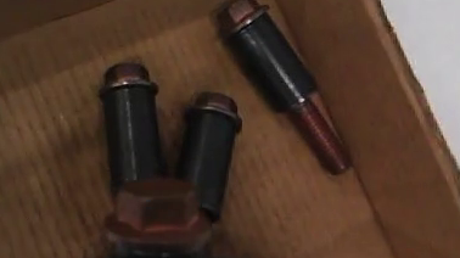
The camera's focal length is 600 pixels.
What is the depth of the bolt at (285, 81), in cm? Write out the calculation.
True size ≈ 7.4 cm
Edge pixels: (231, 0), (345, 171)
Size in pixels = √((345 - 231)² + (171 - 0)²) = 206 px
Distance from the camera = focal length × true size / size in pixels = 600 × 7.4 / 206 = 21.6 cm
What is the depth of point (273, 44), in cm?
21.1
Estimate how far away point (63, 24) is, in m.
0.209
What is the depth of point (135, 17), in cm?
21.7
